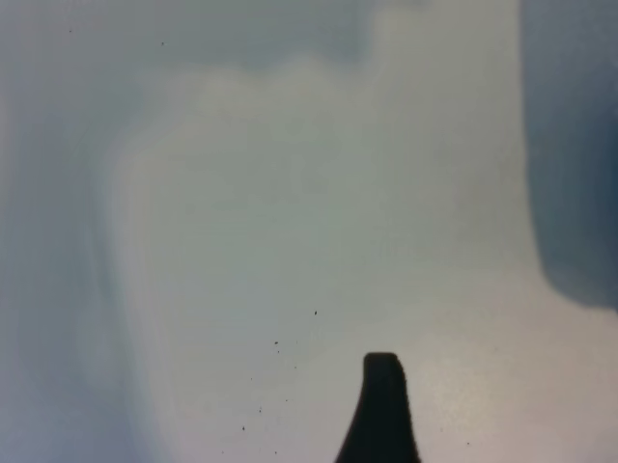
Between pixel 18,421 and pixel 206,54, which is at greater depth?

Pixel 18,421.

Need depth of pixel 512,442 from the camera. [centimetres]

About 25.2 centimeters.

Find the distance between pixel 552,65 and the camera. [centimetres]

About 23.2 centimeters.

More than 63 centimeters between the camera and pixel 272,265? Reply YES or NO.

NO.

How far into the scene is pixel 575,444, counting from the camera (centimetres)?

About 24.9 centimeters.

